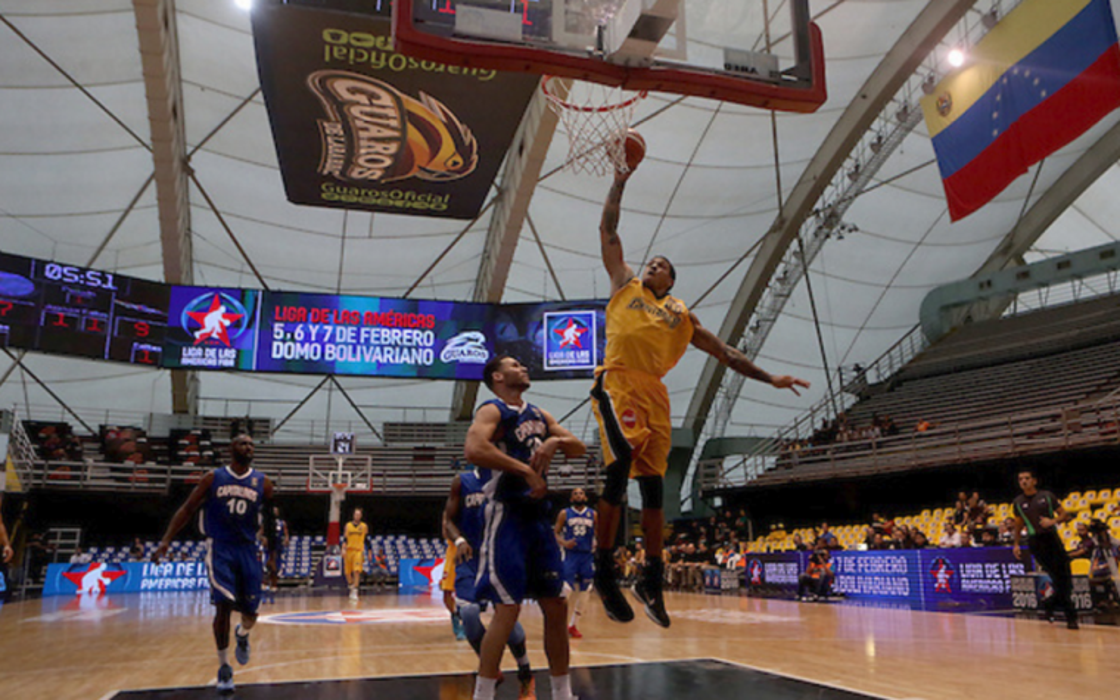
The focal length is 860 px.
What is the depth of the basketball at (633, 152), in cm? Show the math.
Opposite edges: (632, 129), (632, 171)
Actual size ≈ 23.9 cm
Size in pixels = 171 - 129 = 42 px
Depth = focal length · actual size / size in pixels = 860 · 23.9 / 42 = 489.4 cm
